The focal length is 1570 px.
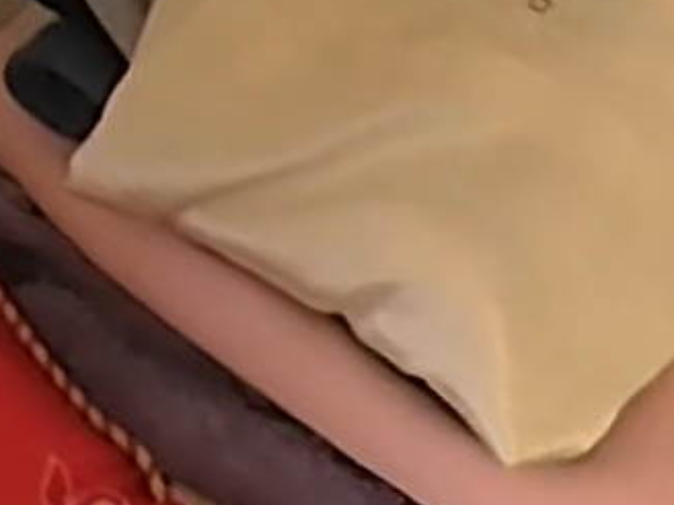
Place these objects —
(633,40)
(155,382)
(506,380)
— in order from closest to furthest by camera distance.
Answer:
(506,380), (633,40), (155,382)

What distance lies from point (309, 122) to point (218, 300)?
9.1 centimetres

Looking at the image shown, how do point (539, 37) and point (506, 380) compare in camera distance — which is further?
point (539, 37)

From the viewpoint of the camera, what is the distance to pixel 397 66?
1.976 ft

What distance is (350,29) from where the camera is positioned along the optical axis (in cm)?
61.8

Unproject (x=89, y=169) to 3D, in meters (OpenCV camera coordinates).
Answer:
(-0.092, -0.031, 0.597)

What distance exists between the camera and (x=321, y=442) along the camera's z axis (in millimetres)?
616

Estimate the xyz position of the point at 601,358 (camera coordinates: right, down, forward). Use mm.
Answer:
(91, 37, 542)

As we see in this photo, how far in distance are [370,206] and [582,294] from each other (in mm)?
86

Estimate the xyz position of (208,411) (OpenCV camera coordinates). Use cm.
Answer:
(-5.1, 6.4, 65.0)

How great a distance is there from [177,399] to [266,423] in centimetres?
4.6

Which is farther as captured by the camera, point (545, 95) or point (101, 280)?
point (101, 280)

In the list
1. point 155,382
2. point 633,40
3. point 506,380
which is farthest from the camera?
point 155,382

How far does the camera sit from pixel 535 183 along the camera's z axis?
0.557m

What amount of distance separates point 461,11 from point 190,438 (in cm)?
20.6

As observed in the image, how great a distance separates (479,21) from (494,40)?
1.4cm

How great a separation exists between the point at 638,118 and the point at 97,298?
249 millimetres

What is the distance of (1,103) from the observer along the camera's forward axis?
72.4 cm

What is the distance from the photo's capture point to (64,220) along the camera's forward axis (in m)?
0.693

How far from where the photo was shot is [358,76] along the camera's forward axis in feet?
1.968

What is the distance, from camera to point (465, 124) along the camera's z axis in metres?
0.575

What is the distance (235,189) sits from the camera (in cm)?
59.3

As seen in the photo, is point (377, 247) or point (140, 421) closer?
point (377, 247)
